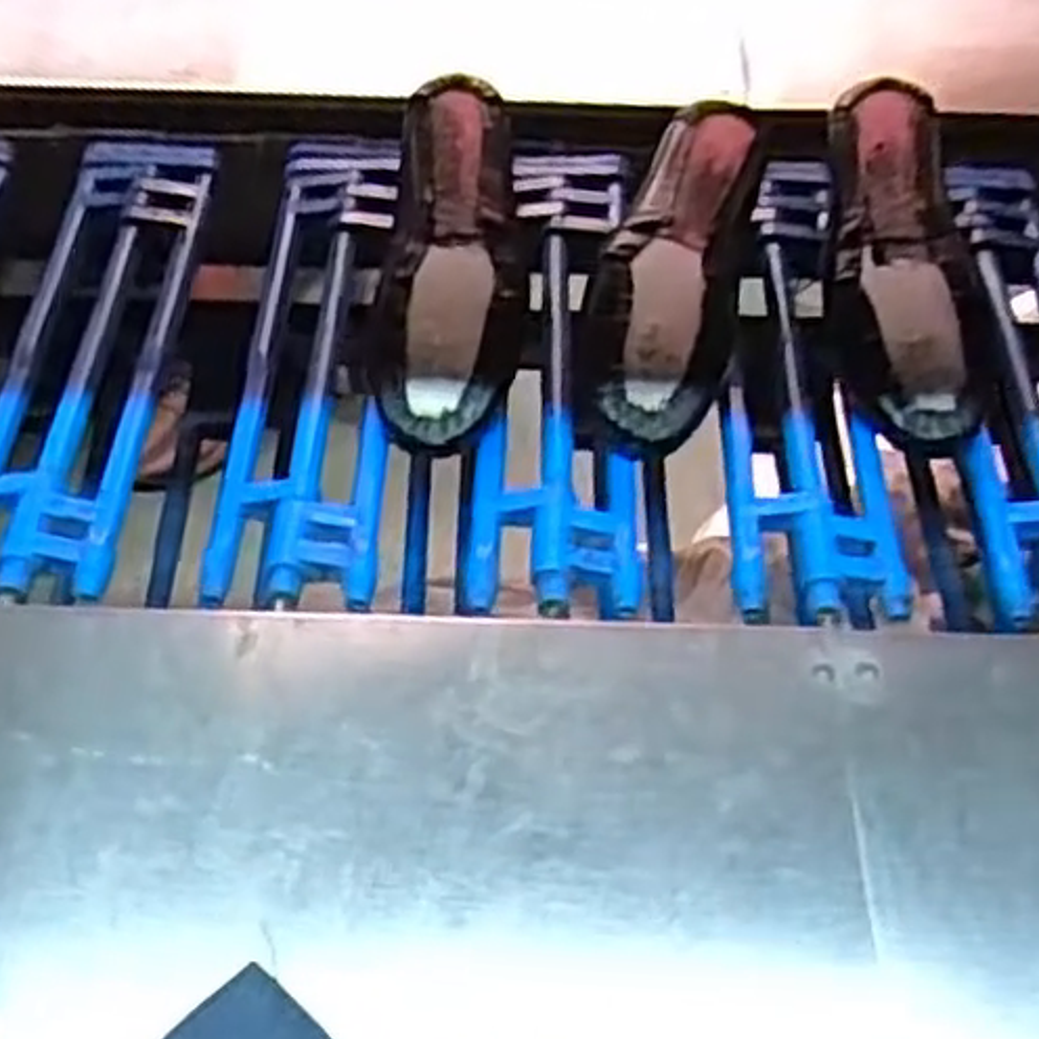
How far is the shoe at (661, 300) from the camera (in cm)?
80.2
